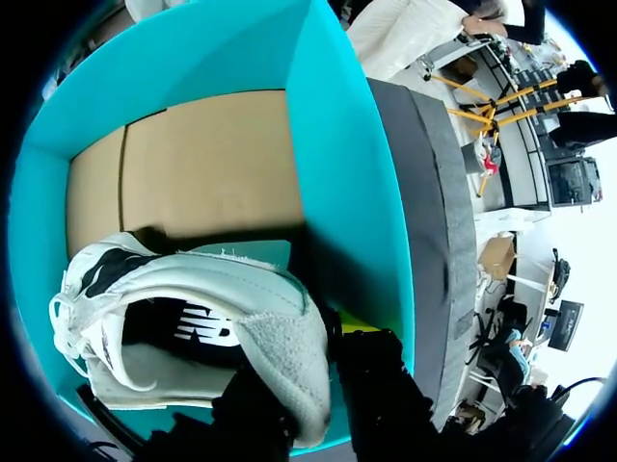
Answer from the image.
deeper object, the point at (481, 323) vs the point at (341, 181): point at (481, 323)
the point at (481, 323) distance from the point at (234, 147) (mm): 2175
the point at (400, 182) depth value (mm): 244
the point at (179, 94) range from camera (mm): 134
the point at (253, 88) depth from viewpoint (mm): 172
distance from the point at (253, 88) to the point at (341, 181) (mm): 174
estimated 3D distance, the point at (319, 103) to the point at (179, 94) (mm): 167
